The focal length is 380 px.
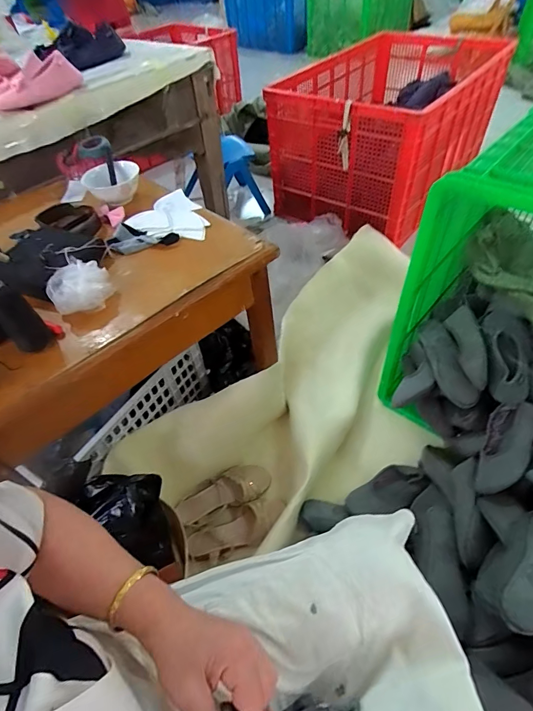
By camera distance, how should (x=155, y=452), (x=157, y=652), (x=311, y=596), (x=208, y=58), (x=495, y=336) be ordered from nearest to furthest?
(x=157, y=652)
(x=311, y=596)
(x=495, y=336)
(x=155, y=452)
(x=208, y=58)

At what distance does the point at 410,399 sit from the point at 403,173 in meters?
0.886

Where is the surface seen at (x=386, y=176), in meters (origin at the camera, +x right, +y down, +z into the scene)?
(0.450, -0.666, 1.424)

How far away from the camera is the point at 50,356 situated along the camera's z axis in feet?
1.845

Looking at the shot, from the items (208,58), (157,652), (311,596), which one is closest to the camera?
(157,652)

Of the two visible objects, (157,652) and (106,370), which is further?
(106,370)

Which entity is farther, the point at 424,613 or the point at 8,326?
the point at 8,326

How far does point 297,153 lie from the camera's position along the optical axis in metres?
1.610

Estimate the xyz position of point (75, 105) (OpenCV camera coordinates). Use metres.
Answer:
(-0.478, -0.627, 0.959)

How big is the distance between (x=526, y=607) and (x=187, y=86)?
1460 mm

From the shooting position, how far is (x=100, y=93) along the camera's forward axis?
1012mm

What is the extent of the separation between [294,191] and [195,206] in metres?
1.027

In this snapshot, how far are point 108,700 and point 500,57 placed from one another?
6.991 feet

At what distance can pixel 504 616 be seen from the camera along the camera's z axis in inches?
23.77

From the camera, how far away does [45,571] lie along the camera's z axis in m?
0.379

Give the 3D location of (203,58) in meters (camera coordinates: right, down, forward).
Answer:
(-0.181, -0.849, 1.092)

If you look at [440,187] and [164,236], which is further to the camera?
[164,236]

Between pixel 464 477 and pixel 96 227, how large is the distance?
0.932 metres

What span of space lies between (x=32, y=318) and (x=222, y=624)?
0.482 metres

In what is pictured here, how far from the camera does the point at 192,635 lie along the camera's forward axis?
0.336m

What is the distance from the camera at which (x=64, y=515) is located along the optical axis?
1.347 ft

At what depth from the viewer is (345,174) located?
148.0cm

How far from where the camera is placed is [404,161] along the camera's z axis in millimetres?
1307
